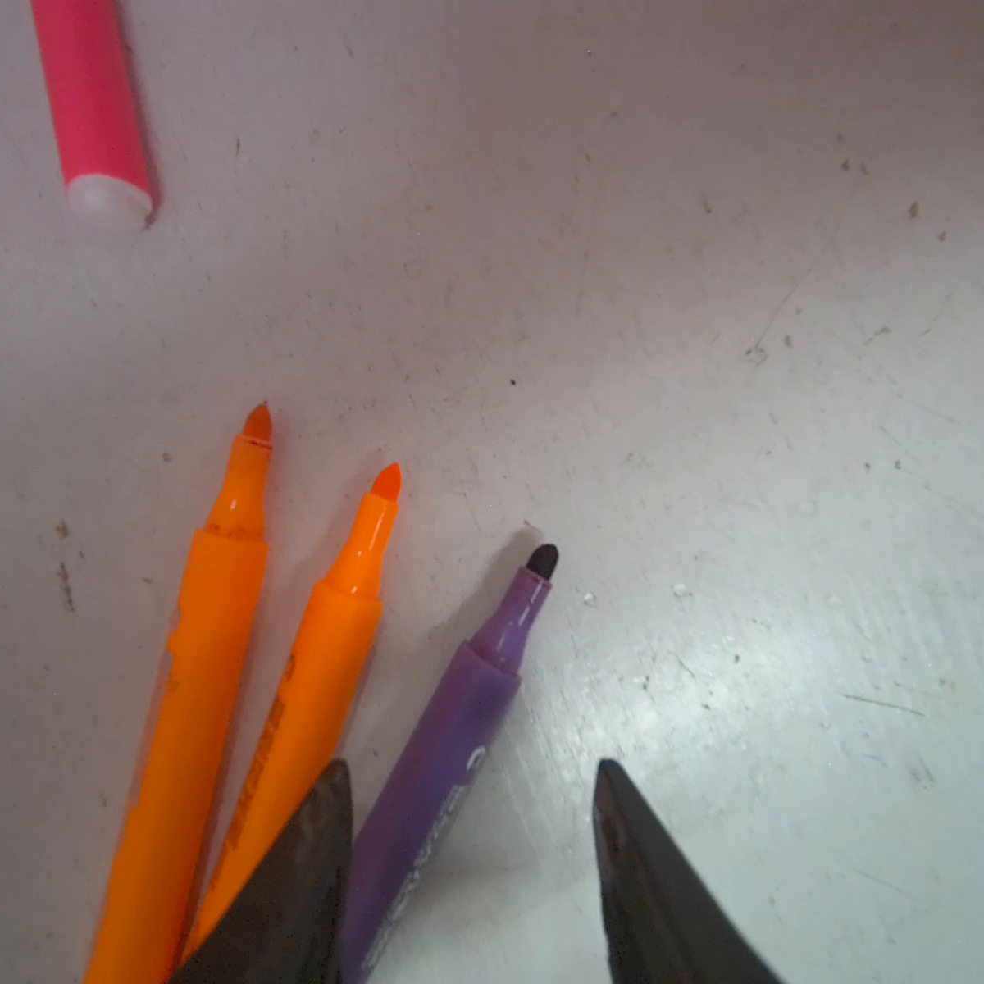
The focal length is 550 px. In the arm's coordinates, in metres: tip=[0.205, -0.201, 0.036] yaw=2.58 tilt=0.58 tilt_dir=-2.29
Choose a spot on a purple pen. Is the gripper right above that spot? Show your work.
Purple pen: at (445, 750)
Spot straight below the gripper: (463, 765)
Error right in the image ≈ -0.003 m
Error up in the image ≈ 0.003 m
Image right, in the arm's axes = (cos(yaw), sin(yaw)) = (cos(2.58), sin(2.58)) = (-0.846, 0.533)
Image up, in the arm's axes = (-sin(yaw), cos(yaw)) = (-0.533, -0.846)
Move = error right · image right + error up · image up = -0.003 · (-0.846, 0.533) + 0.003 · (-0.533, -0.846) = (0.001, -0.004) m
Target = tip + move = (0.205, -0.201) + (0.001, -0.004) = (0.206, -0.205) m
Distance to move = √(0.001² + (-0.004)²) = 0.004 m
Lined up (within 0.02 m)? 0.004 < 0.02, so yes
